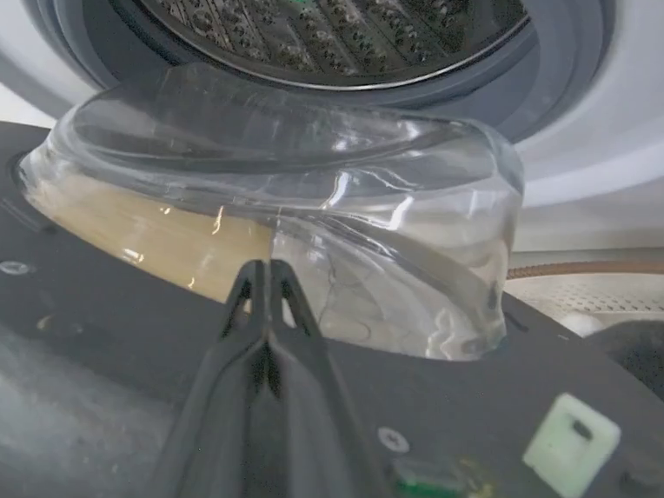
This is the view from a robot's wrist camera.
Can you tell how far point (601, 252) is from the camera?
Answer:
Its depth is about 45.0 centimetres.
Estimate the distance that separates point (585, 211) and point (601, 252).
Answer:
It comes to 7.1 centimetres.
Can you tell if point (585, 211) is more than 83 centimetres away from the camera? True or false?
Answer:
False
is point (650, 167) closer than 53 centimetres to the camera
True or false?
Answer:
True
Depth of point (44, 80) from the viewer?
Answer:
Estimated at 29.7 centimetres.
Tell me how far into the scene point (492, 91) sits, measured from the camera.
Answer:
Depth: 31.1 centimetres.
